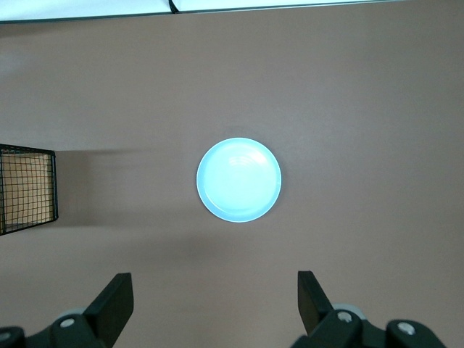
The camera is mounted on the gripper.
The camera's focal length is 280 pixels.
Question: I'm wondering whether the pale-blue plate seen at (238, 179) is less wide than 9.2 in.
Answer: Yes.

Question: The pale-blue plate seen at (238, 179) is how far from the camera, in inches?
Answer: 24 in.

